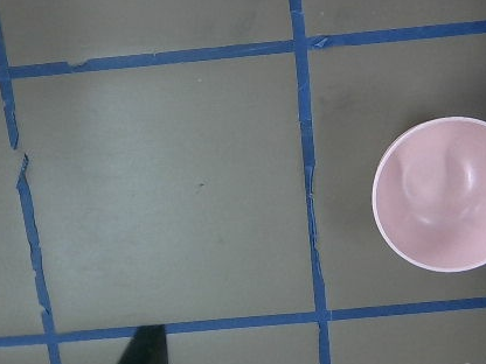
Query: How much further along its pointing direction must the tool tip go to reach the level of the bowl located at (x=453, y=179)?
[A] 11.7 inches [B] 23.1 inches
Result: [A]
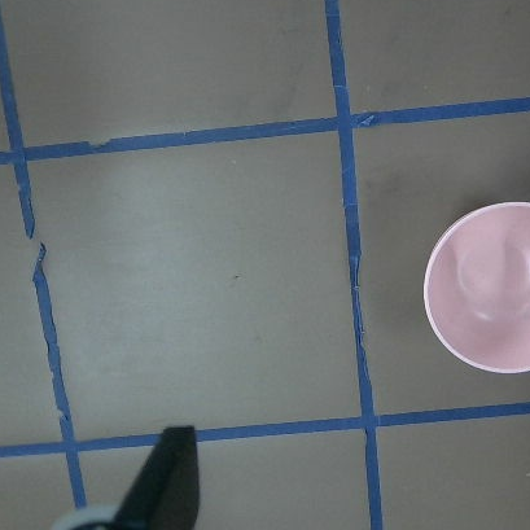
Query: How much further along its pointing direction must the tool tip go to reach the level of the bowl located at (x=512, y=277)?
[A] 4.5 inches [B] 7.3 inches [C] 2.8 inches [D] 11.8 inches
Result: [D]
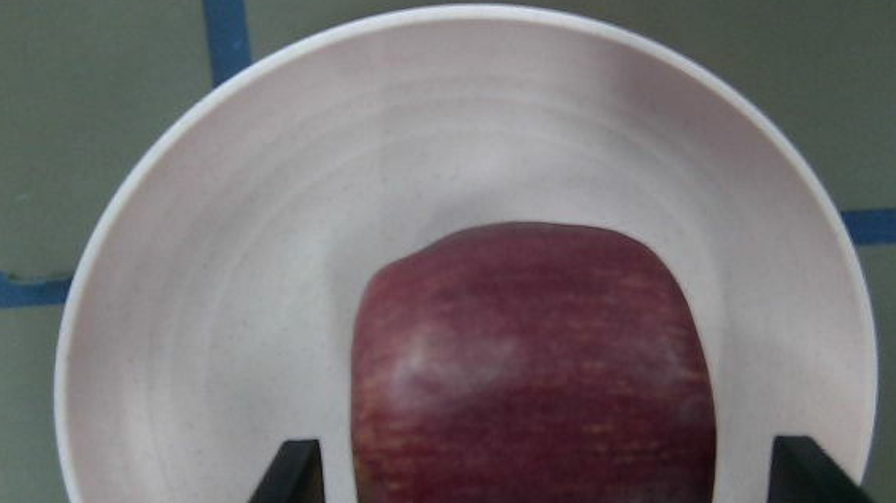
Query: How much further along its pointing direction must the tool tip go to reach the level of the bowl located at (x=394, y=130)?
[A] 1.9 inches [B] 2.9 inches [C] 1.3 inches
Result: [C]
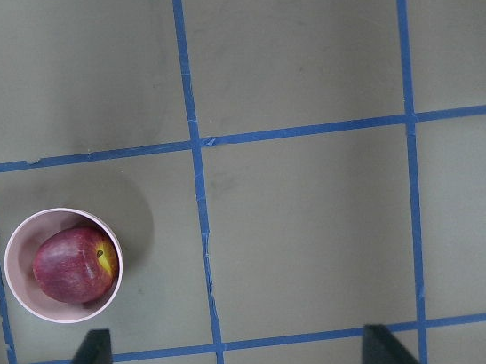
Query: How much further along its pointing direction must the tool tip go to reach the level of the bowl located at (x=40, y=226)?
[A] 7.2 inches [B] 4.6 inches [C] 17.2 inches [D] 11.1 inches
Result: [D]
